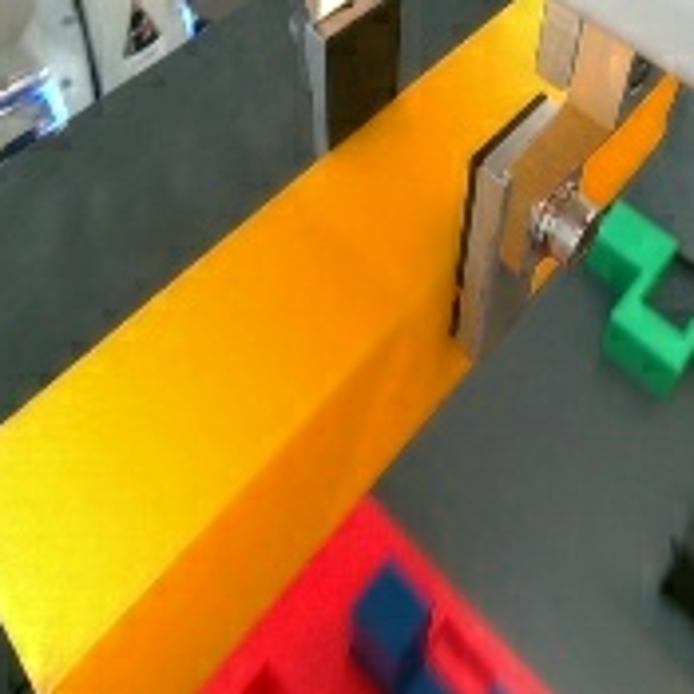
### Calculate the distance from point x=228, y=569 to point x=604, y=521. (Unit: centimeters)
approximately 38 cm

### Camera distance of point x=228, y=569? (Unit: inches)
approximately 5 in

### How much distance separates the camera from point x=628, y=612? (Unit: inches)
approximately 16 in

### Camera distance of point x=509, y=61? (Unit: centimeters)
approximately 18 cm

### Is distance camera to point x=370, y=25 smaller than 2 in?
no

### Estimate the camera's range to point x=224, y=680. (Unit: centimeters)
approximately 35 cm

